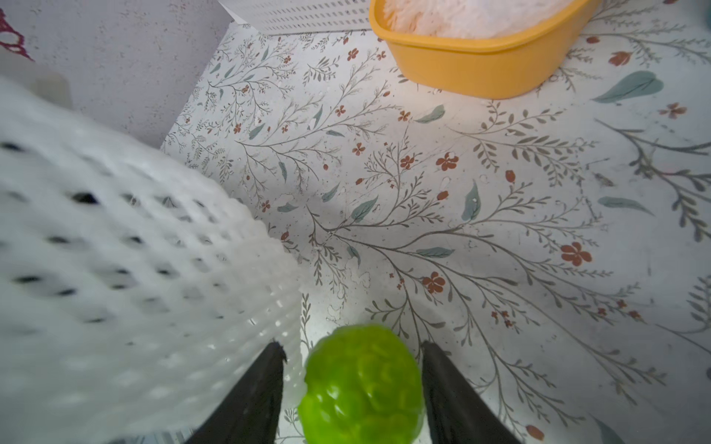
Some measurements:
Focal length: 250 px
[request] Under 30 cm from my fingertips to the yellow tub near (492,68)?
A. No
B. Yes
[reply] B
